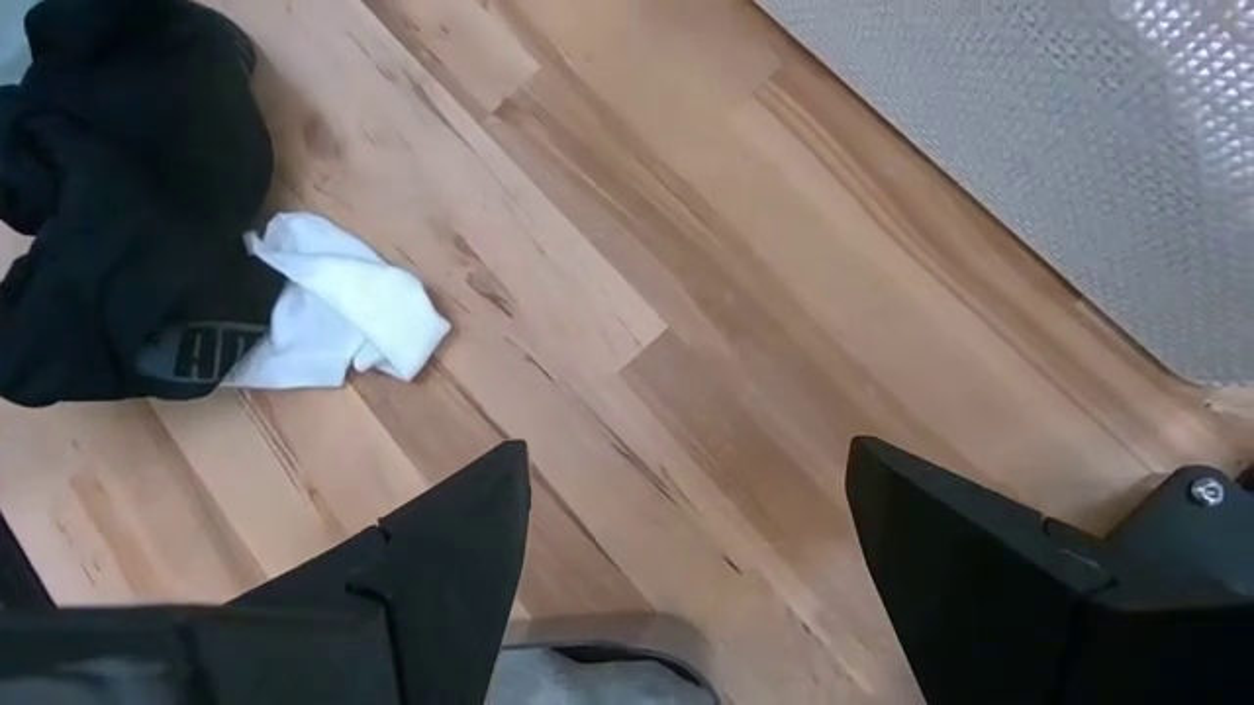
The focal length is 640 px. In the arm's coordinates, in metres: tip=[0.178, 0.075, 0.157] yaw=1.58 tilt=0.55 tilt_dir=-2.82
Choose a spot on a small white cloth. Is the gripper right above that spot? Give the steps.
Small white cloth: pixel (343, 302)
Where the gripper would land: (737, 457)
Error right in the image: about -0.176 m
Error up in the image: about 0.069 m
Image right, in the arm's axes = (cos(yaw), sin(yaw)) = (cos(1.58), sin(1.58)) = (-0.009, 1.000)
Image up, in the arm's axes = (-sin(yaw), cos(yaw)) = (-1.000, -0.009)
Move = error right * image right + error up * image up = -0.176 * (-0.009, 1.000) + 0.069 * (-1.000, -0.009) = (-0.067, -0.177) m
Goal = tip + move = (0.178, 0.075) + (-0.067, -0.177) = (0.111, -0.102) m
Distance to move = sqrt((-0.067)^2 + (-0.177)^2) = 0.189 m
Lined up (within 0.02 m)? 0.189 >= 0.02, so no
